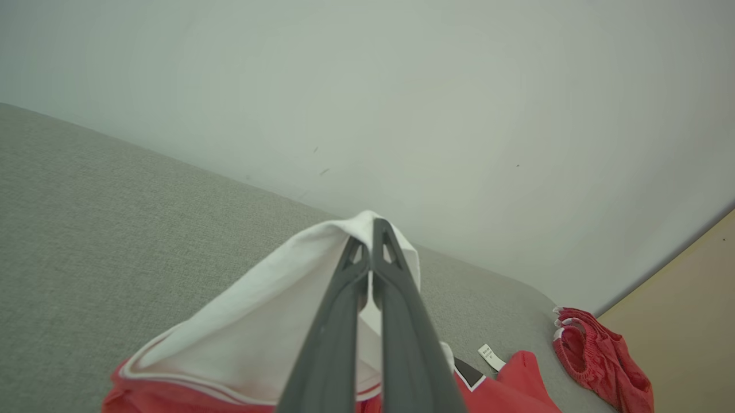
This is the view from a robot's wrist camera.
The camera sees the spot at pixel <677, 265> at a depth of 0.907 m.
The distance between the lens and the plain pale wall seen at <402, 85> is 0.446 m.
The distance of the plain pale wall seen at <402, 85> from the spot at pixel <443, 145> is about 0.140 m.
When the spot at pixel <376, 60> and the spot at pixel <443, 145> are compared by camera distance, the farther is the spot at pixel <443, 145>.
Straight-line distance, the spot at pixel <556, 107> to the spot at pixel <662, 50>: 0.241 m.
Compared with the spot at pixel <180, 103>, the spot at pixel <556, 107> is farther from the lens by 0.134 m.
The spot at pixel <662, 50> appears at a camera distance of 0.503 m.
Along the camera's viewing axis, the spot at pixel <242, 223> is 0.288 m out.
